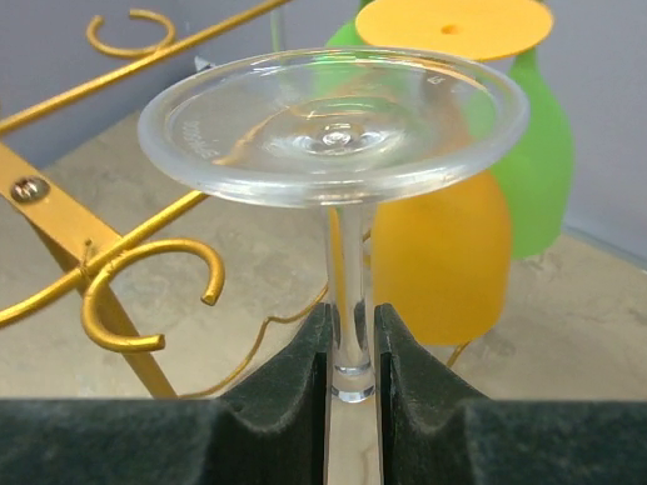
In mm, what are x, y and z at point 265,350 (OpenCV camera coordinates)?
(-55, 105, 480)

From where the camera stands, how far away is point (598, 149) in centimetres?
52.3

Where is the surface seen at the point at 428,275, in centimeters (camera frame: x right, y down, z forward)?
(5.2, 1.7, 24.1)

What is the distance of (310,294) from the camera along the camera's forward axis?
52.2cm

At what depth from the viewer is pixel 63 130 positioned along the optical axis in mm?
689

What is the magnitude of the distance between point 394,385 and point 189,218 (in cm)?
54.1

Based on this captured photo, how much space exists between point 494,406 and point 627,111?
558mm

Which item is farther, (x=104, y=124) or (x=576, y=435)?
(x=104, y=124)

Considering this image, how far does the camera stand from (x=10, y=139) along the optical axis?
64.3cm

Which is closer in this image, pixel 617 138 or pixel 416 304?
pixel 416 304

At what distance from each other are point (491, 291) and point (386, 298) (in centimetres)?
5.7

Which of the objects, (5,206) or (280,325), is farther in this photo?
(5,206)

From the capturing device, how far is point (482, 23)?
7.36 inches

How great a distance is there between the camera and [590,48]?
46.8cm

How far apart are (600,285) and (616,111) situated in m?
0.187

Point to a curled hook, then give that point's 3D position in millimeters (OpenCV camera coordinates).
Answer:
[96,299], at (-54, 14, 121)

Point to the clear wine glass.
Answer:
(332, 124)

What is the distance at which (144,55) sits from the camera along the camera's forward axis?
20.2cm

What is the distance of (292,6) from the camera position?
2.160 feet
